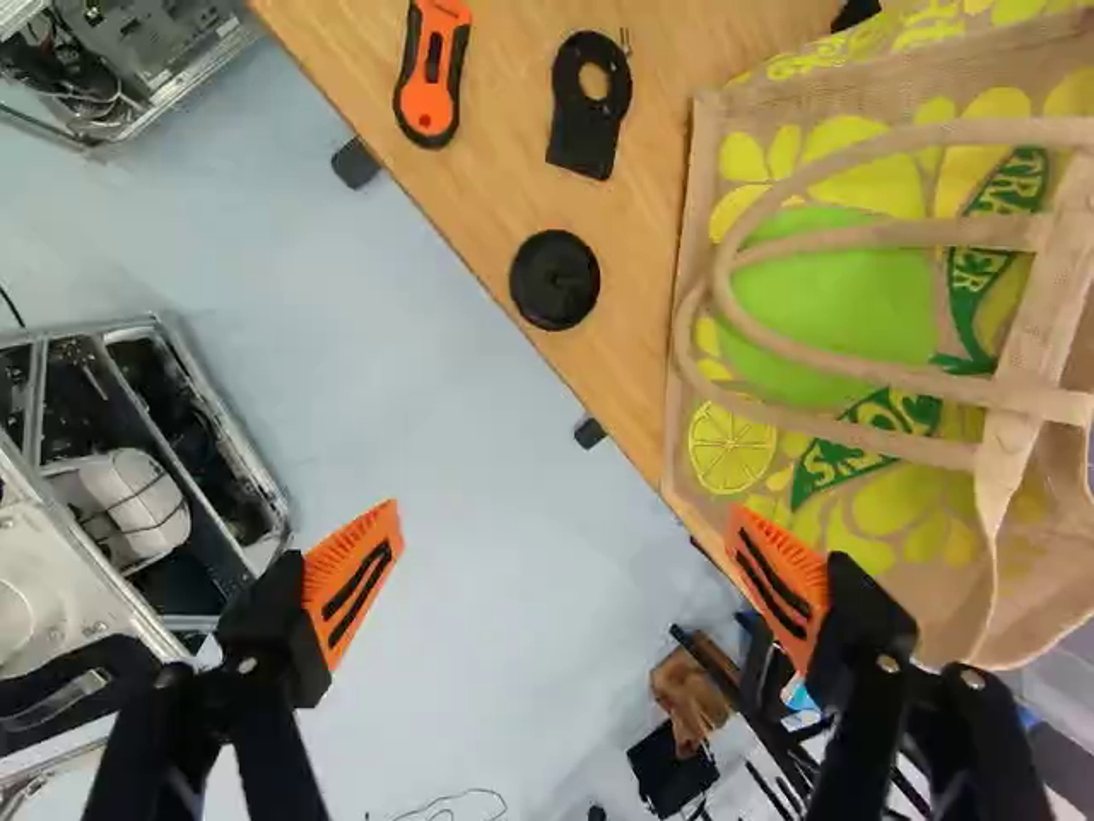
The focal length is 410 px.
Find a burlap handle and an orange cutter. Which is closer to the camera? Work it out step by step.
Burlap handle: pixel (1035, 397), depth ≈ 24.2 cm
Orange cutter: pixel (438, 24), depth ≈ 30.2 cm
Comparison: 24.2 < 30.2
Closer to the camera: burlap handle
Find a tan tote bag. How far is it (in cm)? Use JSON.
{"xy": [882, 375], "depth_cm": 30.0}
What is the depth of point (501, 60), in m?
0.329
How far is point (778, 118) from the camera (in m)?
0.355
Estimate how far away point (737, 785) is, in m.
2.139
